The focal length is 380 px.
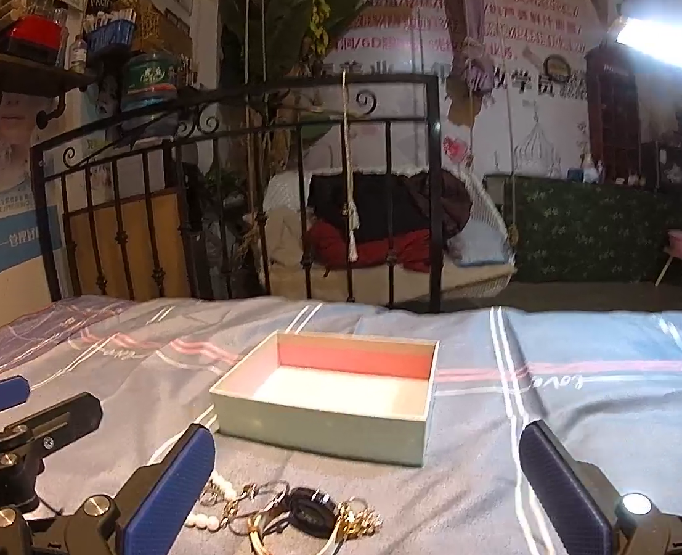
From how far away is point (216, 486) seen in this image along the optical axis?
0.253 m

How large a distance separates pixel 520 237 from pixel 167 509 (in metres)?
2.509

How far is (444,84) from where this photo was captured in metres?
2.425

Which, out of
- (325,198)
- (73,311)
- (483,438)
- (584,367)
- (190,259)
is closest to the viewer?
(483,438)

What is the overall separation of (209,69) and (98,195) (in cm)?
134.8

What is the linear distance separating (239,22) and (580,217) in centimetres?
269.9

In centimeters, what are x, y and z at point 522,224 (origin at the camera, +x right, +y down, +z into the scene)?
(115.5, -36.4, 223.6)

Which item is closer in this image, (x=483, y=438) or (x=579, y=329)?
(x=483, y=438)

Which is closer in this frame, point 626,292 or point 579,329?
point 579,329

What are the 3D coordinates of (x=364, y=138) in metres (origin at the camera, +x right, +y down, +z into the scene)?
(0.153, -0.978, 2.543)

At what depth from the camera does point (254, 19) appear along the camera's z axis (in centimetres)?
203.9

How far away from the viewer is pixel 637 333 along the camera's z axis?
0.441m

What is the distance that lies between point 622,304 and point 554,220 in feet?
2.351

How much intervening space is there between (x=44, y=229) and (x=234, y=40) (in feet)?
6.479

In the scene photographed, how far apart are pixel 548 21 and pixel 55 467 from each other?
3.604m

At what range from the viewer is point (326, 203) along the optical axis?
1718mm

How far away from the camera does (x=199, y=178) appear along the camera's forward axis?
5.280ft

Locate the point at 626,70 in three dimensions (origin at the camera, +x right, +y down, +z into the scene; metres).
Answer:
(2.361, -1.859, 2.185)

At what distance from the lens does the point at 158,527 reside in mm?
65

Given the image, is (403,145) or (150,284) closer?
(150,284)

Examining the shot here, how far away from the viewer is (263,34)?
1.721 metres

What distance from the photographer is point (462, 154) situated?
253.5cm

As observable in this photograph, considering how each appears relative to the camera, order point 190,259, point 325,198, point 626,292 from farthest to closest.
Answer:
point 626,292 > point 325,198 > point 190,259
